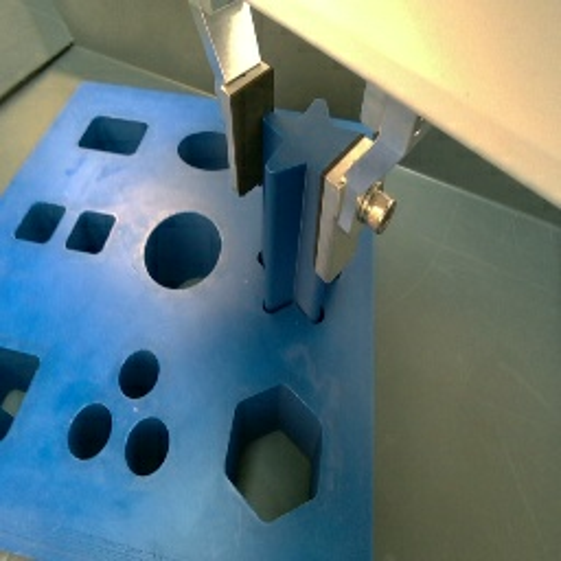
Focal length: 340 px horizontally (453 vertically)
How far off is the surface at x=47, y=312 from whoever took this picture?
~0.170 metres
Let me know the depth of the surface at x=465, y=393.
~0.212 metres
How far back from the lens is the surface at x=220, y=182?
~0.215 metres
